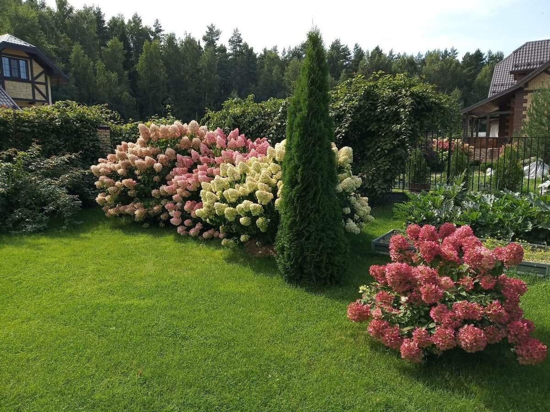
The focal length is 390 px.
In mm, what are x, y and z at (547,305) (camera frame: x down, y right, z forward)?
(960, 2624, 3705)

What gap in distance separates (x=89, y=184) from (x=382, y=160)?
20.5 ft

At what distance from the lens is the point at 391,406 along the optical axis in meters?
2.47

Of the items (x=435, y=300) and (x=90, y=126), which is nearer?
(x=435, y=300)

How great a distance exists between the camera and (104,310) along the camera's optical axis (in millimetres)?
3768

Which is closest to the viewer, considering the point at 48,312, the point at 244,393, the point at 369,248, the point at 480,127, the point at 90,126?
the point at 244,393

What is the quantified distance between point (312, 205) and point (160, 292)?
190 cm

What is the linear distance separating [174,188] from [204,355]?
3825 millimetres

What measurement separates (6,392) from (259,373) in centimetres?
171

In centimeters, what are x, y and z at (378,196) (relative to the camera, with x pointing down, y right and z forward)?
(-20, 218, 810)

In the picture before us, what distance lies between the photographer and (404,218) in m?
5.88

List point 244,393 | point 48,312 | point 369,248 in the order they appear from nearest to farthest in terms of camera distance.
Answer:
point 244,393
point 48,312
point 369,248

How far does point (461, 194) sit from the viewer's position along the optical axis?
6.27 m

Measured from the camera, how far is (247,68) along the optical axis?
2498 inches

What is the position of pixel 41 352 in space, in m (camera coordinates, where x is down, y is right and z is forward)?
(1.16, -1.85, 3.06)

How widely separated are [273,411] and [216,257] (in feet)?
10.1

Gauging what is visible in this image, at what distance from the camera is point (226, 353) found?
10.0 feet

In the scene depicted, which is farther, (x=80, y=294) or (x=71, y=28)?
(x=71, y=28)

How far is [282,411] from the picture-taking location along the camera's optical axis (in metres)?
2.44

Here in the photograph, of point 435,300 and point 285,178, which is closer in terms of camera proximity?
point 435,300

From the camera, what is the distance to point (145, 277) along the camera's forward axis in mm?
4605

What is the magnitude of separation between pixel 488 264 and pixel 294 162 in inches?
86.4

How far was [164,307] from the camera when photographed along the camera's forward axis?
3836 millimetres
